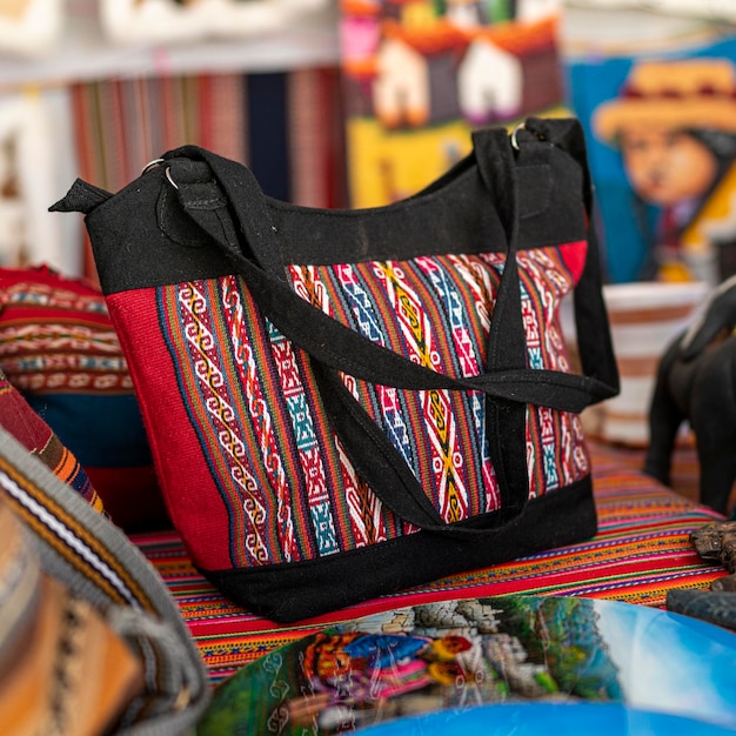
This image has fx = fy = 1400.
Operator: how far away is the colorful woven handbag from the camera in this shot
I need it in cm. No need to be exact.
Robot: 99 cm
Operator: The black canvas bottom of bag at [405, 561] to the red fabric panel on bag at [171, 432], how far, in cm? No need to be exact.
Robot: 20 cm
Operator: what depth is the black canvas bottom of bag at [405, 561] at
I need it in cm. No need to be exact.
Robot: 105 cm
